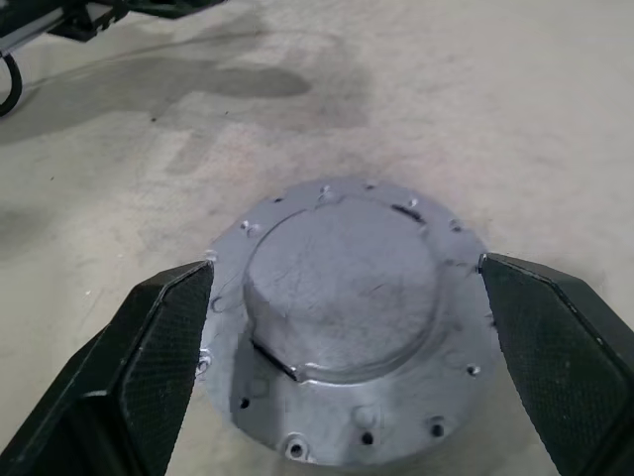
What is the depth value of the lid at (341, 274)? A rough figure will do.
12cm or so.
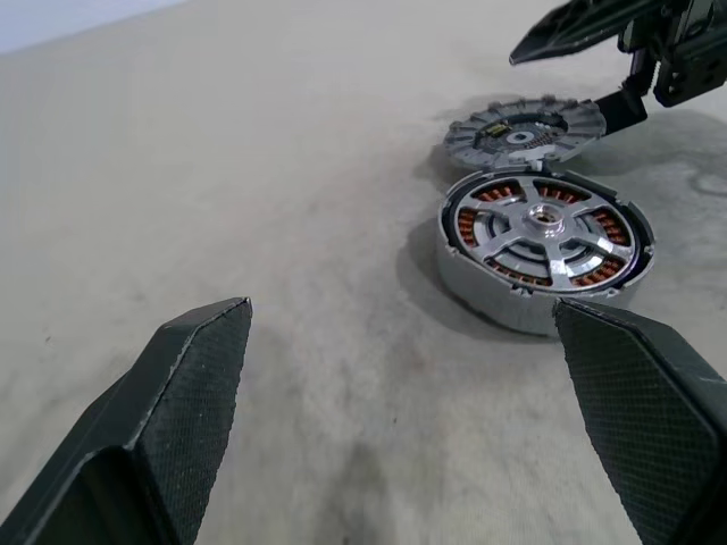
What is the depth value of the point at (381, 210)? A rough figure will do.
25cm or so.
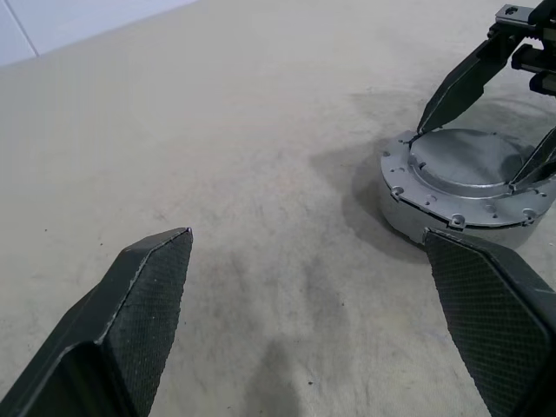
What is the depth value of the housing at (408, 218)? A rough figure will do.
19cm or so.
